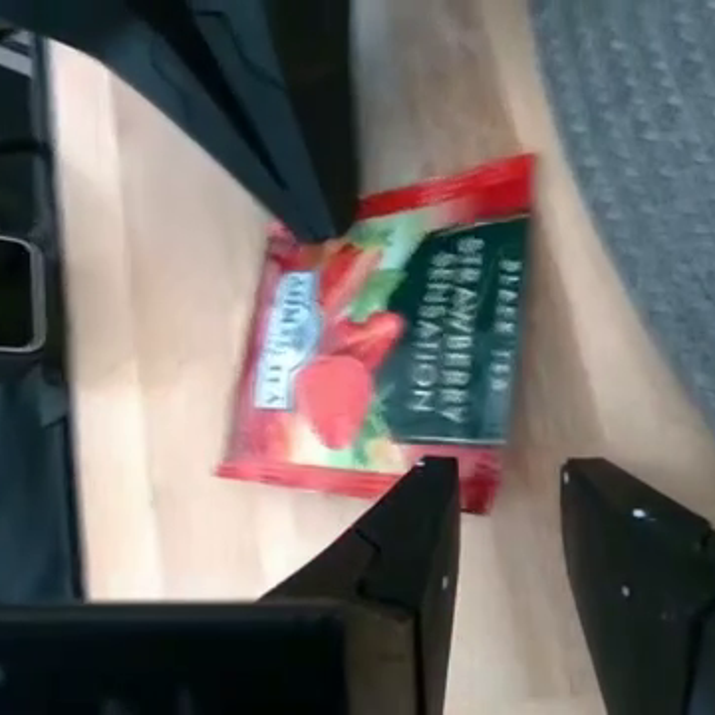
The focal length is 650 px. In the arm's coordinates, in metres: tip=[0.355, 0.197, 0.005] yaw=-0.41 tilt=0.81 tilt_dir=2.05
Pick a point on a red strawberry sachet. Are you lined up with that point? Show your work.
Red strawberry sachet: at (374, 388)
Spot straight below the gripper: (533, 470)
Offset right in the picture ≈ -0.036 m
Offset up in the picture ≈ 0.016 m
Picture right, in the arm's axes = (cos(yaw), sin(yaw)) = (cos(-0.41), sin(-0.41)) = (0.917, -0.399)
Picture up, in the arm's axes = (-sin(yaw), cos(yaw)) = (0.399, 0.917)
Move = offset right × picture right + offset up × picture up = -0.036 × (0.917, -0.399) + 0.016 × (0.399, 0.917) = (-0.027, 0.029) m
Goal = tip + move = (0.355, 0.197) + (-0.027, 0.029) = (0.328, 0.226) m
Length of the move = √((-0.027)² + 0.029²) = 0.040 m
Lined up (within 0.02 m)? 0.040 ≥ 0.02, so no
